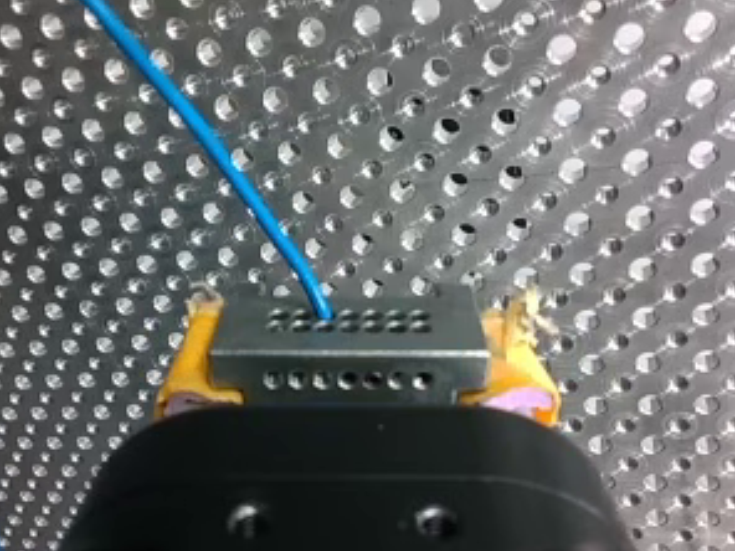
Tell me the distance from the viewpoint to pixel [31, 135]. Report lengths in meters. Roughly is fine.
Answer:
0.31
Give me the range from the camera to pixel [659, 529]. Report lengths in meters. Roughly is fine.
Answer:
0.32
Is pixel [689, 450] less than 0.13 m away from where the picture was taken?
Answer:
no
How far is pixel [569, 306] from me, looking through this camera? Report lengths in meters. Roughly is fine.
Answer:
0.28
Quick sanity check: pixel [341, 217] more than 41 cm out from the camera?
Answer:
no
